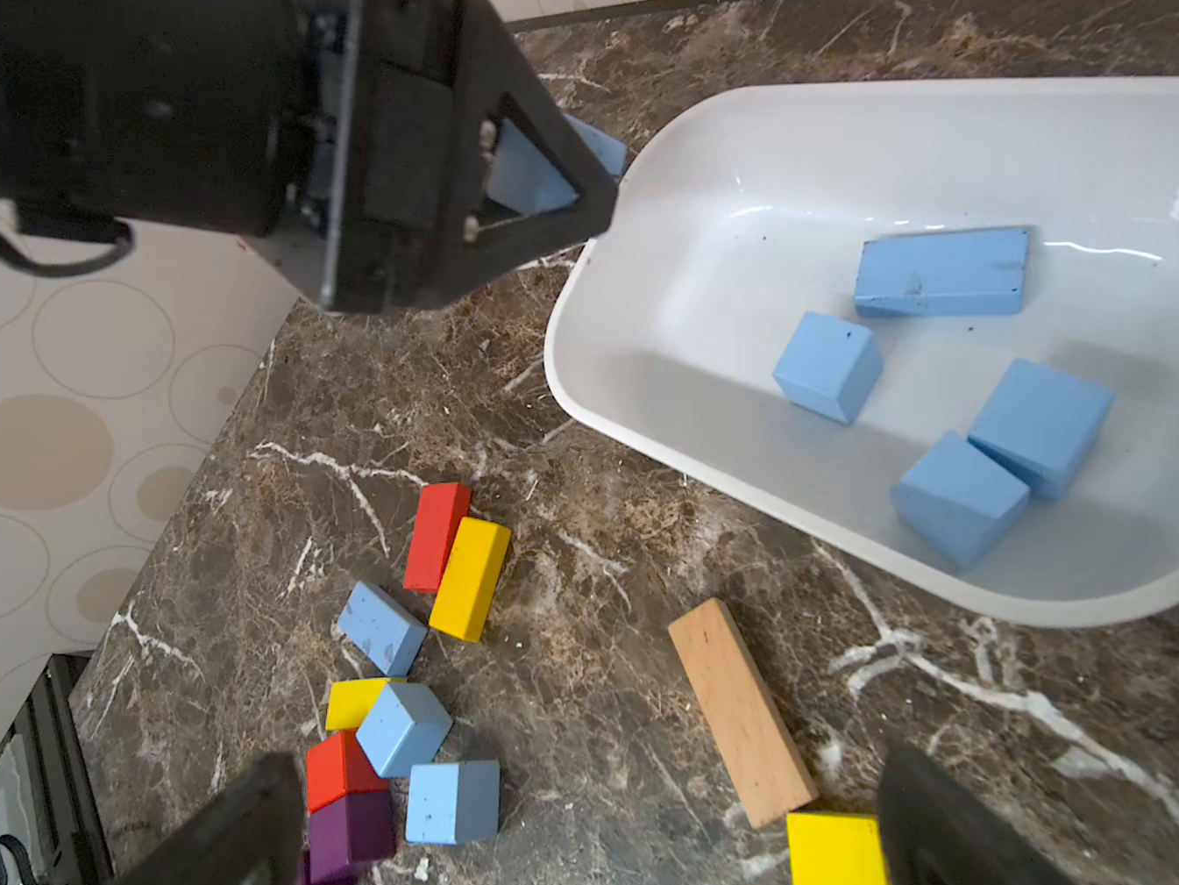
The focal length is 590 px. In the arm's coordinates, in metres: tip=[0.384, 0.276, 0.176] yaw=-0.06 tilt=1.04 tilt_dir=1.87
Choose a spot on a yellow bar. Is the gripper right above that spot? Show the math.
Yellow bar: at (354, 695)
Where the gripper would land: (804, 780)
Error right in the image ≈ -0.246 m
Error up in the image ≈ 0.037 m
Image right, in the arm's axes = (cos(yaw), sin(yaw)) = (cos(-0.06), sin(-0.06)) = (0.998, -0.060)
Image up, in the arm's axes = (-sin(yaw), cos(yaw)) = (0.060, 0.998)
Move = error right × image right + error up × image up = -0.246 × (0.998, -0.060) + 0.037 × (0.060, 0.998) = (-0.243, 0.052) m
Goal = tip + move = (0.384, 0.276) + (-0.243, 0.052) = (0.141, 0.328) m
Distance to move = √((-0.243)² + 0.052²) = 0.249 m
Lined up (within 0.02 m)? 0.249 ≥ 0.02, so no
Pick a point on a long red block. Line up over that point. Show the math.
Long red block: at (442, 509)
Where the gripper would land: (804, 780)
Error right in the image ≈ -0.188 m
Error up in the image ≈ 0.131 m
Image right, in the arm's axes = (cos(yaw), sin(yaw)) = (cos(-0.06), sin(-0.06)) = (0.998, -0.060)
Image up, in the arm's axes = (-sin(yaw), cos(yaw)) = (0.060, 0.998)
Move = error right × image right + error up × image up = -0.188 × (0.998, -0.060) + 0.131 × (0.060, 0.998) = (-0.180, 0.142) m
Goal = tip + move = (0.384, 0.276) + (-0.180, 0.142) = (0.204, 0.418) m
Distance to move = √((-0.180)² + 0.142²) = 0.229 m
Already lined up (within 0.02 m)? 0.229 ≥ 0.02, so no
